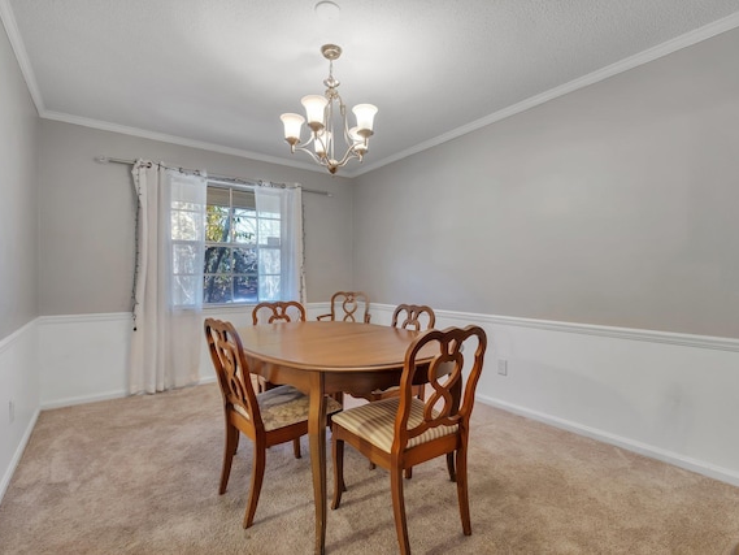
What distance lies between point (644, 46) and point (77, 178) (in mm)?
4220

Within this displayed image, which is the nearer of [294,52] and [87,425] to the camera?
[294,52]

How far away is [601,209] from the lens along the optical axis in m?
2.35

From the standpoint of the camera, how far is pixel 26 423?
97.4 inches

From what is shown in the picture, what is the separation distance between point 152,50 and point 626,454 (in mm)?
3714

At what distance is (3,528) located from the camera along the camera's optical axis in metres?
1.62

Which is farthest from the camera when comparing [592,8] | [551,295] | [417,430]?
[551,295]

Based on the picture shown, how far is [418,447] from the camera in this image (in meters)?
1.44

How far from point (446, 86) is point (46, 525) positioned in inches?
127

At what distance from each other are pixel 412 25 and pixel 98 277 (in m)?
3.18

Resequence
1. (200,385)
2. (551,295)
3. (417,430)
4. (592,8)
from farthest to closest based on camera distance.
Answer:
1. (200,385)
2. (551,295)
3. (592,8)
4. (417,430)

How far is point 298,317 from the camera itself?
4176 mm

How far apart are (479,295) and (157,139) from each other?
3280 mm

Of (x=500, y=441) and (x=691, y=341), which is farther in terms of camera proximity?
(x=500, y=441)

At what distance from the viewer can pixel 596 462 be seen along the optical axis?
6.87 feet

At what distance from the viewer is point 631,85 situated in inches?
86.9

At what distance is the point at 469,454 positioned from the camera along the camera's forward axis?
2218mm

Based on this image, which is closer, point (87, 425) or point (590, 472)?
point (590, 472)

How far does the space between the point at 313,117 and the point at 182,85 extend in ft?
4.23

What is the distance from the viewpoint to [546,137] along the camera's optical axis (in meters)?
2.64

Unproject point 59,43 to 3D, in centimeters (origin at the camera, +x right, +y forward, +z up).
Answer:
(-177, 213, 133)

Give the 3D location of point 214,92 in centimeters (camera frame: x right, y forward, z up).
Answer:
(-111, 265, 133)

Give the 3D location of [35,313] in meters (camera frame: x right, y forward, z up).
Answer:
(-2.58, 2.89, -0.28)
